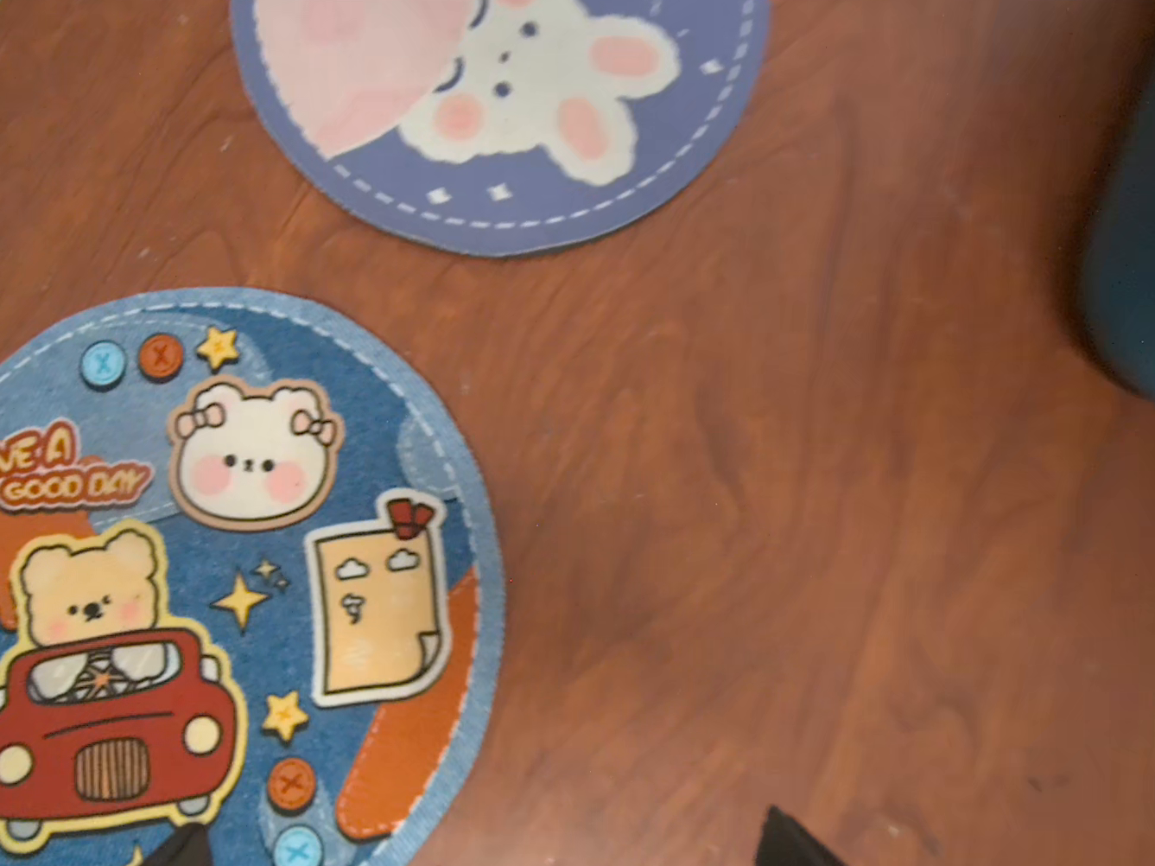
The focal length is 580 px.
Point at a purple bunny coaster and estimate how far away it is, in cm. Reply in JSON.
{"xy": [499, 111], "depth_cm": 18.8}
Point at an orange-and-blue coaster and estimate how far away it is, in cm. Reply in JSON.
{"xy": [183, 594], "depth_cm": 16.8}
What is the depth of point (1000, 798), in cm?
16.3
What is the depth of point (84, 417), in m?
0.176
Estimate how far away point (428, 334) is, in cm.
18.1
